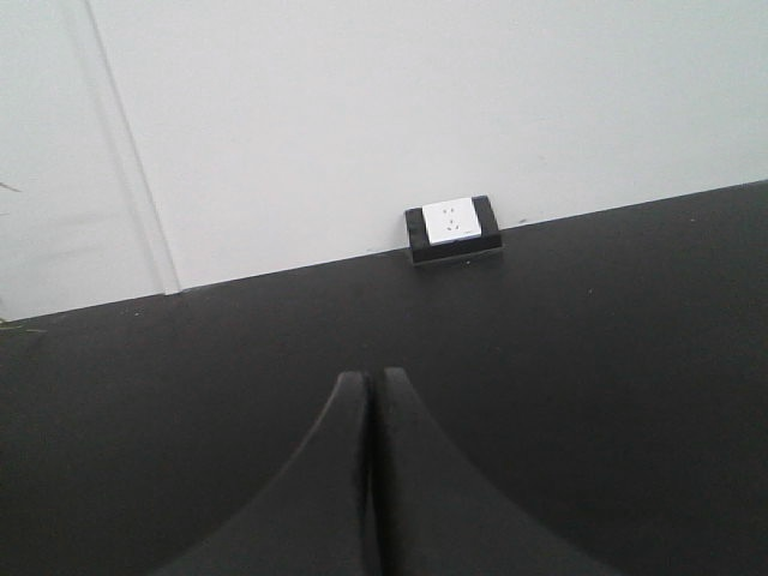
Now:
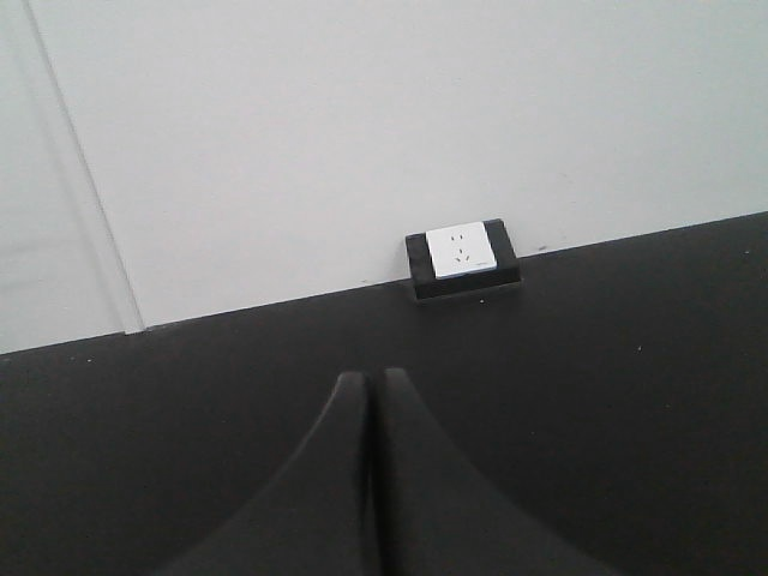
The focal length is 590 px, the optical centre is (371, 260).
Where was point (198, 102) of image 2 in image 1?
[229, 95]
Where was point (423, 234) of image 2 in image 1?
[419, 208]
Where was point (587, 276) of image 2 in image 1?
[558, 241]
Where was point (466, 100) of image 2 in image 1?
[455, 92]
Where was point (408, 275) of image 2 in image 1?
[407, 244]
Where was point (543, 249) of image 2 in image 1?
[522, 221]
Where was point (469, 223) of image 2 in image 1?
[459, 199]
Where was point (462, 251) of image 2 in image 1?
[453, 222]
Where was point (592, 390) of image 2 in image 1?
[549, 320]
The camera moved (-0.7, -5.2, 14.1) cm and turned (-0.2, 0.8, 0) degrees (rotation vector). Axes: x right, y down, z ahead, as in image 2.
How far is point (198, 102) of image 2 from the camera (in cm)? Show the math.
In image 1: (229, 95)
Lens distortion: small
With the camera's turn undone = (229, 95) rotated by (0.2, -0.8, 0) degrees = (220, 92)
Disparity in x = 220 - 198 = 22 px
Pixels from centre = 220 - 371 = -151 px
Depth = (focal length * move right - pixels from centre * move ahead) / disparity = (590 * (-0.7) - (-151) * 14.1) / 22 = (-413 - (-2129.1)) / 22 = 1716.1 / 22 = 78.0 cm
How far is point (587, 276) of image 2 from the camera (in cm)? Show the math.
In image 1: (558, 241)
Lens distortion: small
With the camera's turn undone = (558, 241) rotated by (0.2, -0.8, 0) degrees = (549, 239)
Disparity in x = 549 - 587 = -38 px
Pixels from centre = 549 - 371 = 178 px
Depth = (focal length * move right - pixels from centre * move ahead) / disparity = (590 * (-0.7) - 178 * 14.1) / (-38) = (-413 - 2509.8) / (-38) = -2922.8 / (-38) = 76.9 cm
